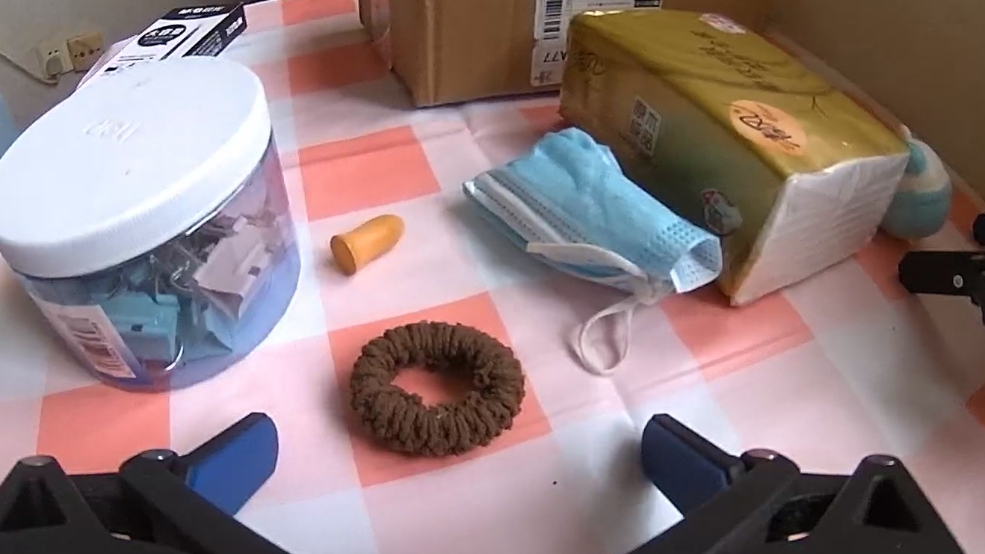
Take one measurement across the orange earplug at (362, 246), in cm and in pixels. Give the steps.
Real span ≈ 2.9 cm
Edge pixels: (332, 260), (404, 227)
Span in pixels = √((404 - 332)² + (260 - 227)²) = 79 px
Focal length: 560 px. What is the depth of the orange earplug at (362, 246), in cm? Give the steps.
Depth = focal length × real span / span in pixels = 560 × 2.9 / 79 = 20.6 cm
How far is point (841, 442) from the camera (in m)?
0.14
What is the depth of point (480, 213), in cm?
20.9
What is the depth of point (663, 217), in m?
0.16
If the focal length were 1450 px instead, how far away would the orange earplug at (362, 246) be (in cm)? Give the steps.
Depth = focal length × real span / span in pixels = 1450 × 2.9 / 79 = 53.2 cm
